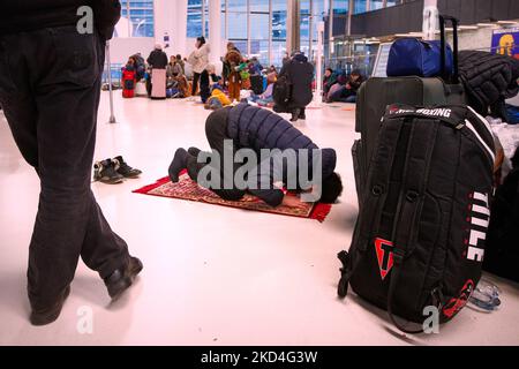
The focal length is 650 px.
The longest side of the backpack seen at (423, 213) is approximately 70 cm.
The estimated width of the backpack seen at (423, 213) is 40 cm.
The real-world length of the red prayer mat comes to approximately 102 cm.
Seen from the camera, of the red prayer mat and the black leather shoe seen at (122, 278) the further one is the red prayer mat.
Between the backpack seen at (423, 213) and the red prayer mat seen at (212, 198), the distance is 153 cm.
